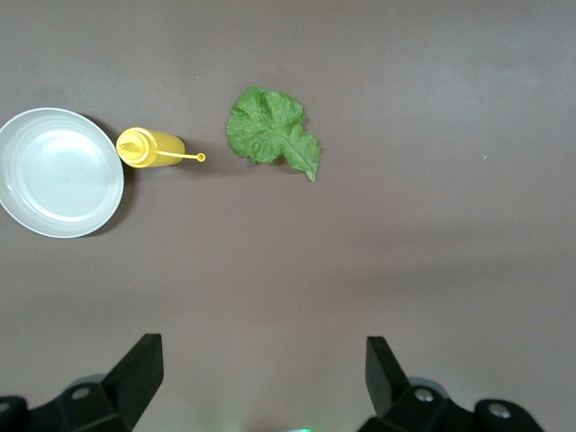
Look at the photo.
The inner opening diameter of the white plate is 186 millimetres.
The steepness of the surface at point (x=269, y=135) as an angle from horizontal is 14°.
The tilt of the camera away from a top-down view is 10°.
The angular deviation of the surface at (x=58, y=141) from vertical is 88°.
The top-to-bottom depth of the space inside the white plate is 15 millimetres.
